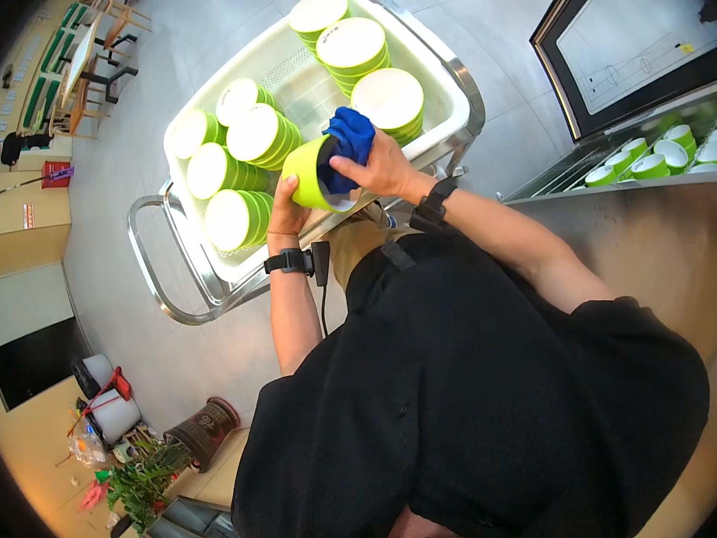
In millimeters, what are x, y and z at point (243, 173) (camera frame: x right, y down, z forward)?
(-228, -184, 484)

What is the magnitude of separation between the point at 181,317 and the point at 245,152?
18.09 inches

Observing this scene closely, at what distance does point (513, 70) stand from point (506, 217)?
1299 millimetres

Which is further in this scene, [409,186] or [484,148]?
[484,148]

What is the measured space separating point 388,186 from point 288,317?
222 millimetres

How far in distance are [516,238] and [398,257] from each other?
17.6 centimetres

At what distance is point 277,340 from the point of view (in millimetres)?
370

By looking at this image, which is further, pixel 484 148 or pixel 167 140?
pixel 484 148

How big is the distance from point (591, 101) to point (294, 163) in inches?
43.08

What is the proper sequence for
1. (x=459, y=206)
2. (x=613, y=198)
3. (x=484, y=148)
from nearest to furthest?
(x=459, y=206) → (x=613, y=198) → (x=484, y=148)

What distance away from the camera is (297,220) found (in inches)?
15.81

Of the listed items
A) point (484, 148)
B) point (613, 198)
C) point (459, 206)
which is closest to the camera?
point (459, 206)

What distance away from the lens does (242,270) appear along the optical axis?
470mm

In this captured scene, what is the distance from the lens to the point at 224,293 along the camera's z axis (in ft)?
2.17

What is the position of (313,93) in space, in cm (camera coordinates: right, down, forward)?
(-11.0, -40.1, 53.6)

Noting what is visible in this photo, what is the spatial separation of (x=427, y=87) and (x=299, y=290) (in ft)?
1.31

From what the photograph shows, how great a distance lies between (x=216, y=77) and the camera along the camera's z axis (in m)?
0.41

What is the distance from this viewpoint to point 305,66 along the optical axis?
0.51m

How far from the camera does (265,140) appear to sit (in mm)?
405

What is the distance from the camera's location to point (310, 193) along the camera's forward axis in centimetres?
32.7

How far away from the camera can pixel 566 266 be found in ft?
0.71

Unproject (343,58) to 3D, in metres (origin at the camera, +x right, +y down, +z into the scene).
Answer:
(-0.027, -0.323, 0.332)

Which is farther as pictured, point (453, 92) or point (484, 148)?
point (484, 148)
